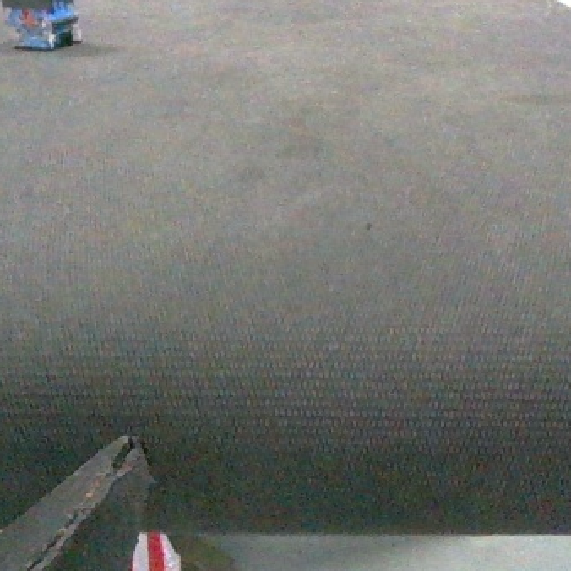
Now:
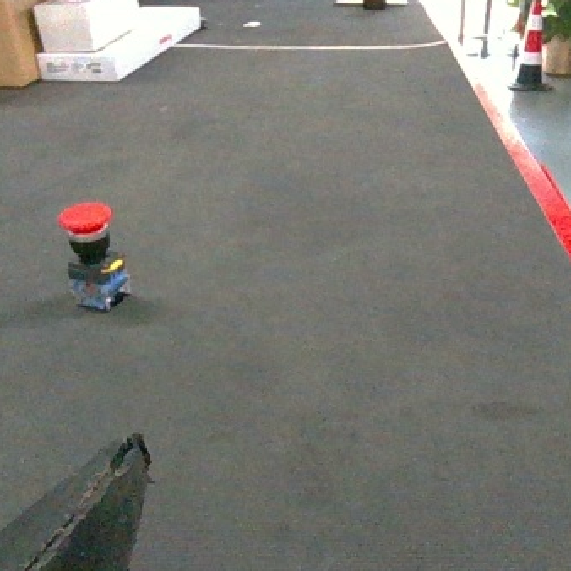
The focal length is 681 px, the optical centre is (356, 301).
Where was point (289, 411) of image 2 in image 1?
[270, 99]
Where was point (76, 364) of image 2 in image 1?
[3, 75]
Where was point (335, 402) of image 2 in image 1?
[329, 97]
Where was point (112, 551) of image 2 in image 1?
on the gripper
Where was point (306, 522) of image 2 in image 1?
[287, 164]
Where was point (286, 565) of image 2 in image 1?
[256, 192]
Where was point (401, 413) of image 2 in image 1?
[414, 103]
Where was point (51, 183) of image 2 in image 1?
out of view
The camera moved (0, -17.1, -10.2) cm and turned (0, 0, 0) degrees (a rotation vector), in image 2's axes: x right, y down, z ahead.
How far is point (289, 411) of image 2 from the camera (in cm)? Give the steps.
In image 1: (270, 99)
Lens distortion: small
Without the rotation = (270, 99) rotated by (0, 0, 0) degrees = (270, 99)
Disparity in y = 99 - 411 = -312 px
Pixels from centre = 99 - 301 = -202 px
Depth = (focal length * move down - pixels from centre * move ahead) / disparity = (681 * (-17.1) - (-202) * (-10.2)) / (-312) = (-11645.1 - 2060.4) / (-312) = -13705.5 / (-312) = 43.9 cm
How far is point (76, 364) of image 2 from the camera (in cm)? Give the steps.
In image 1: (3, 75)
Lens distortion: small
Without the rotation = (3, 75) rotated by (0, 0, 0) degrees = (3, 75)
Disparity in y = 75 - 364 = -289 px
Pixels from centre = 75 - 301 = -226 px
Depth = (focal length * move down - pixels from centre * move ahead) / disparity = (681 * (-17.1) - (-226) * (-10.2)) / (-289) = (-11645.1 - 2305.2) / (-289) = -13950.3 / (-289) = 48.3 cm
